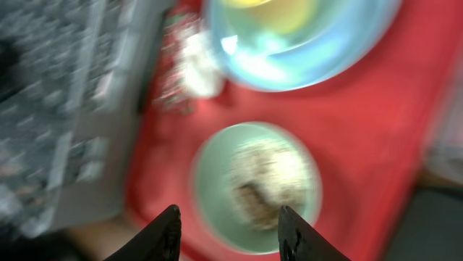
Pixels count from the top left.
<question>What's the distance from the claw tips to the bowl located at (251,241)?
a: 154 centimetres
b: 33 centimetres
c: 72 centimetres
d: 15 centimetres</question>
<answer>d: 15 centimetres</answer>
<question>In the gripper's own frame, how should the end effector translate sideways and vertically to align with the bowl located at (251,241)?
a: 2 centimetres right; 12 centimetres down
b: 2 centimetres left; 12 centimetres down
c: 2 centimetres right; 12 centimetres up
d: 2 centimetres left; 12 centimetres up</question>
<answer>a: 2 centimetres right; 12 centimetres down</answer>
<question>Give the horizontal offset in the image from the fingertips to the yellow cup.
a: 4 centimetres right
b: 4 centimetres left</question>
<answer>a: 4 centimetres right</answer>
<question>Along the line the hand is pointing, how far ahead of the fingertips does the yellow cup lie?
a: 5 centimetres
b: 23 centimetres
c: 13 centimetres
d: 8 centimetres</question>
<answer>c: 13 centimetres</answer>
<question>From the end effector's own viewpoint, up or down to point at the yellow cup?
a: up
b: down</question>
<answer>a: up</answer>
